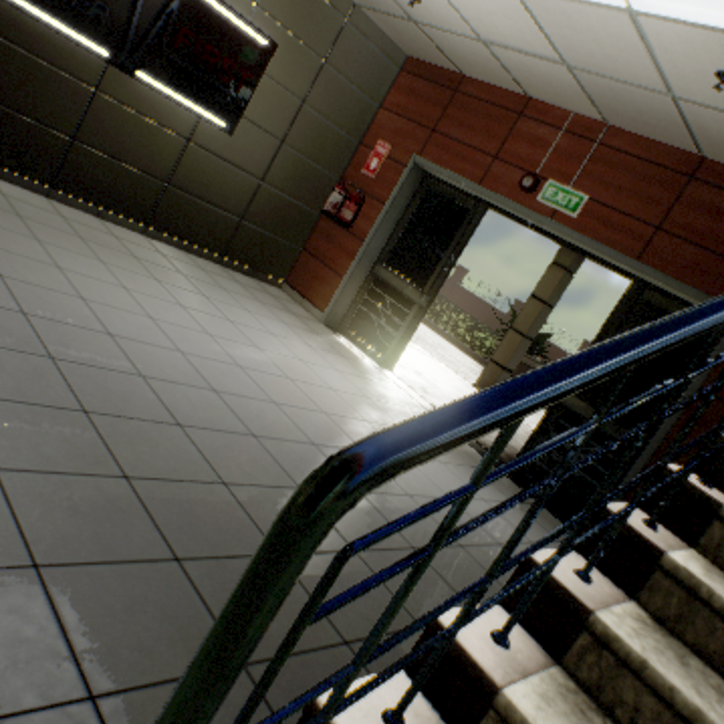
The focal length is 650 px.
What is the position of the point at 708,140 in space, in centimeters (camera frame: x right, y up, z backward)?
(276, 176, -496)

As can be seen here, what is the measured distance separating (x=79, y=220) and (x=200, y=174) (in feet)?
4.80

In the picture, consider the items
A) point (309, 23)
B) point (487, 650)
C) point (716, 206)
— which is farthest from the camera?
point (309, 23)

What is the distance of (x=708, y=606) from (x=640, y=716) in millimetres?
385

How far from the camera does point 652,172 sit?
563 cm

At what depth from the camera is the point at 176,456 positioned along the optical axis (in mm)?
3106

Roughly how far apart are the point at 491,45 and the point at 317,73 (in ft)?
7.39

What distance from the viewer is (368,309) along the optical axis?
25.8ft

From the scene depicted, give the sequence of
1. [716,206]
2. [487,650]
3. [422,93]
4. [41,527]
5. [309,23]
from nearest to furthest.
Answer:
[487,650], [41,527], [716,206], [309,23], [422,93]

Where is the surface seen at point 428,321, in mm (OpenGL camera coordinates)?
(2100, 1240, -19774)

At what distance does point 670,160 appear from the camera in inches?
218

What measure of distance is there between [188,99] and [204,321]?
2.64m

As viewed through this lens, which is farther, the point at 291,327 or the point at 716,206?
the point at 291,327

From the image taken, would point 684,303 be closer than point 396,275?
Yes

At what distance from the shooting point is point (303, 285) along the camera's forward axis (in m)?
8.31

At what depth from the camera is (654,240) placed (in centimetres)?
550

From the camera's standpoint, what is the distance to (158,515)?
2605mm

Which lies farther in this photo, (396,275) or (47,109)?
(396,275)

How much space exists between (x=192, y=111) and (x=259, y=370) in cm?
325

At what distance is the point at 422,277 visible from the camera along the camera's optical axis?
7428 millimetres

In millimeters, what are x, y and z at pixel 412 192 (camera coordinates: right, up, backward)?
(624, 2024, -7709)

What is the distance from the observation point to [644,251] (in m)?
5.53

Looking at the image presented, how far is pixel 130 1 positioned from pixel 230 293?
8.94ft
